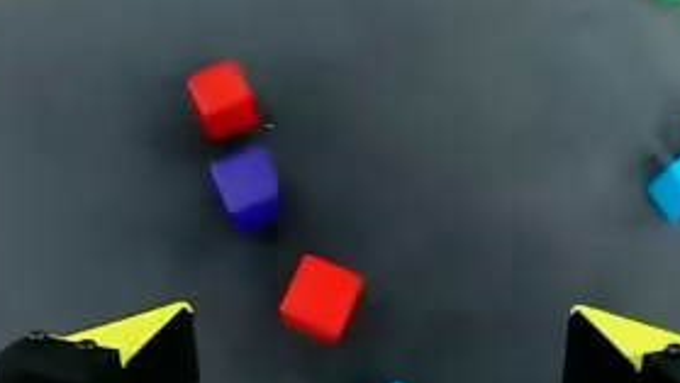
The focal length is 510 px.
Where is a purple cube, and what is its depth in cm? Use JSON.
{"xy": [244, 176], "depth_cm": 25.4}
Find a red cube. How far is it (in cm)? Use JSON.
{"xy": [320, 298], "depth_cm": 22.3}
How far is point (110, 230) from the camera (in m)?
0.256
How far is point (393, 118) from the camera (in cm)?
32.0
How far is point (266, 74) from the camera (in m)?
0.328
